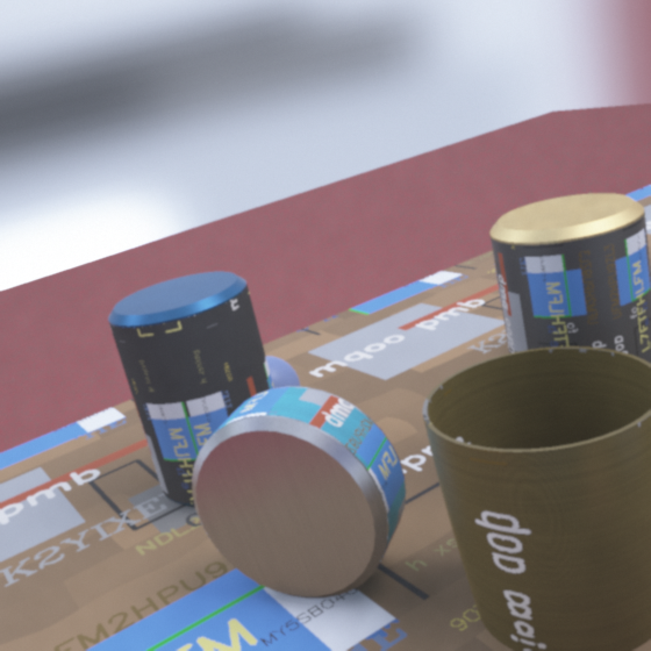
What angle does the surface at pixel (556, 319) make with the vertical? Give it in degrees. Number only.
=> 0
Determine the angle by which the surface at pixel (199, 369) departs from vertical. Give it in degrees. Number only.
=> 0
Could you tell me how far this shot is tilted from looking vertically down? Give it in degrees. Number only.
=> 72
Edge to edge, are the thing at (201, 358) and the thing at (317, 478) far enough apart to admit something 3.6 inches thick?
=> Nope.
